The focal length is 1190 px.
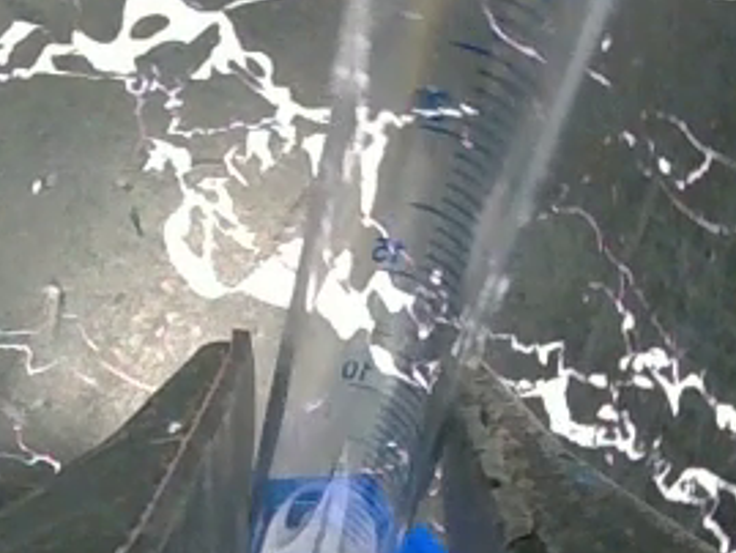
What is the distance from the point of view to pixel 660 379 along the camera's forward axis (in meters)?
0.31

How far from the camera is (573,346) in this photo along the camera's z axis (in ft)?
0.98

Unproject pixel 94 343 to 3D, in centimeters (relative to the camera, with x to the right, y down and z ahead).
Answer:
(-5.6, 1.4, 24.3)

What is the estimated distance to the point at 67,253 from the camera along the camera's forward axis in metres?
0.24

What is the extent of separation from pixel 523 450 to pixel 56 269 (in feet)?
0.50

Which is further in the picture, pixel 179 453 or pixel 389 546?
pixel 389 546

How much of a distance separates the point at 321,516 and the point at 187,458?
0.092 feet

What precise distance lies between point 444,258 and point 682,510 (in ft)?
0.75

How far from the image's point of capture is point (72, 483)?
0.10 metres

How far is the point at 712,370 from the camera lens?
32.2cm

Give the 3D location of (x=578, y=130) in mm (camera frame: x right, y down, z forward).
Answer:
(55, -38, 307)

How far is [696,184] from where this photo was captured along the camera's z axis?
32.5 cm

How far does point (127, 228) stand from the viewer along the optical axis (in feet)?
0.81

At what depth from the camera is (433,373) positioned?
117 millimetres

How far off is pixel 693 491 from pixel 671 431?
17 mm

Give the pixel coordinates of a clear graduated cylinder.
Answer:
(430, 176)

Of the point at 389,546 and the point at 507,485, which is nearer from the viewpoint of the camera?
the point at 507,485
